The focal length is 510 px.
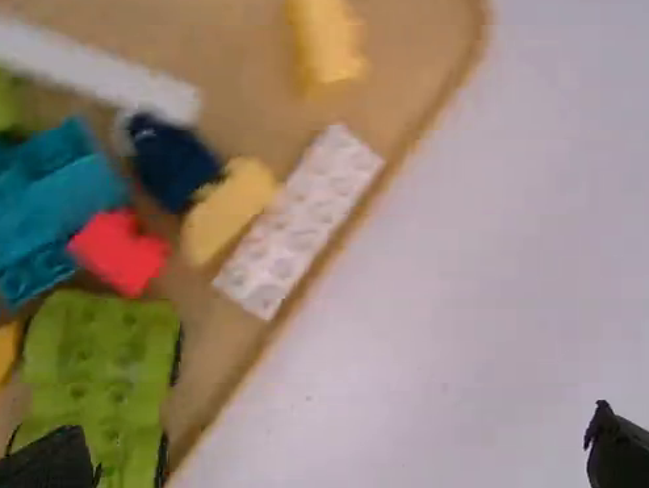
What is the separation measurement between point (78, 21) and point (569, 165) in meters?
0.262

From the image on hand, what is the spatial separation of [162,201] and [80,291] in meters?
0.052

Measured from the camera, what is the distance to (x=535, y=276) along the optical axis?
28.7 centimetres

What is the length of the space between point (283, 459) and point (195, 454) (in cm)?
4.4

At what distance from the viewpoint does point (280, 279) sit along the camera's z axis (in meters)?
0.244

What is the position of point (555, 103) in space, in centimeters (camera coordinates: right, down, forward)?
(13.1, -8.0, 28.9)

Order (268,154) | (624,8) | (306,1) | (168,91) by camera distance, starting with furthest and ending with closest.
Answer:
(624,8) → (268,154) → (306,1) → (168,91)

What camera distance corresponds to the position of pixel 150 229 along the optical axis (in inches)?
9.34

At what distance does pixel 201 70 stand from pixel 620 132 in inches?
9.42

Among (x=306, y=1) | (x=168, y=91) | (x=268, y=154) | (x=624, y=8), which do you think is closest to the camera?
(x=168, y=91)

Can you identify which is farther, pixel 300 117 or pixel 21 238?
pixel 300 117

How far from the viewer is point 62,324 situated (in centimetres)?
20.7

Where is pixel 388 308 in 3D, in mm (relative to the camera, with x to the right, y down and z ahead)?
(33, 34, 268)

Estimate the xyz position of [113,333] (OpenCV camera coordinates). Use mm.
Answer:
(-87, 37, 212)

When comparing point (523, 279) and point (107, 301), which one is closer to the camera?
point (107, 301)

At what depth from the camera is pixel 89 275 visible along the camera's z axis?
0.228 m

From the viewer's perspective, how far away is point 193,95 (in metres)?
0.206

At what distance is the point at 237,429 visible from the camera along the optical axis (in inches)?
9.90

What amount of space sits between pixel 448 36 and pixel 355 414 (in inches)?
8.06

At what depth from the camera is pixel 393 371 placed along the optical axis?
0.882 feet

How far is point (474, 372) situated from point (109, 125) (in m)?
0.223

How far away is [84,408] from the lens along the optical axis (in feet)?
0.691

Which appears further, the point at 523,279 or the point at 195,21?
the point at 523,279
